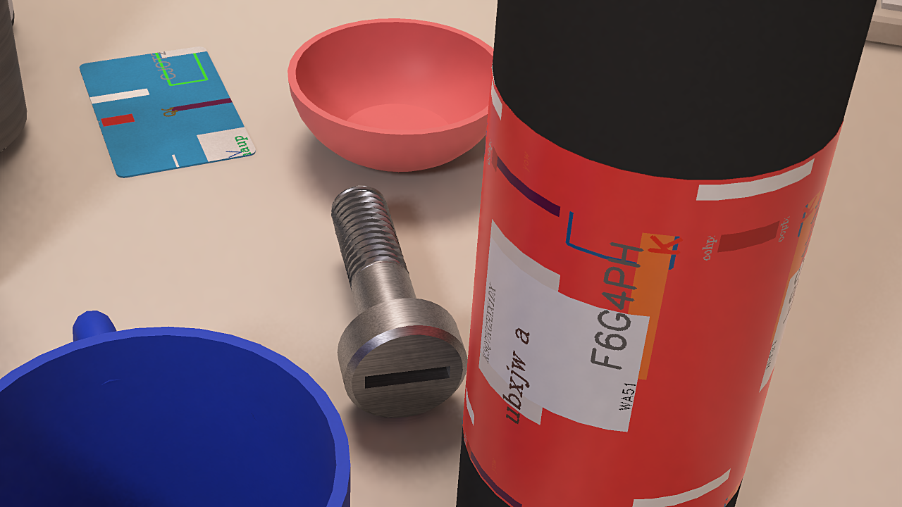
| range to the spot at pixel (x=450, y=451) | 40 cm. |
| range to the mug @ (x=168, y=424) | 33 cm. |
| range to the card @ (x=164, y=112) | 54 cm. |
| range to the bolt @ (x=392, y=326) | 39 cm. |
